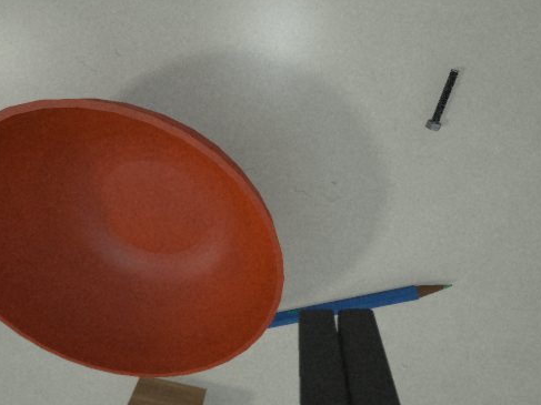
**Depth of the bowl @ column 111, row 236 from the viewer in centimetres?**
23.0

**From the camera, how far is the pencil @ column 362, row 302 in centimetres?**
23.3

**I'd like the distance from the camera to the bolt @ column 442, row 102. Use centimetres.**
17.3

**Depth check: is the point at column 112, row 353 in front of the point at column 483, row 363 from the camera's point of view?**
Yes

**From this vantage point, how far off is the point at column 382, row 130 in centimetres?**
18.7

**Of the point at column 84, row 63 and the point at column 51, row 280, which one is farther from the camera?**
point at column 51, row 280

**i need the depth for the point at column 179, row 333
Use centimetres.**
22.4

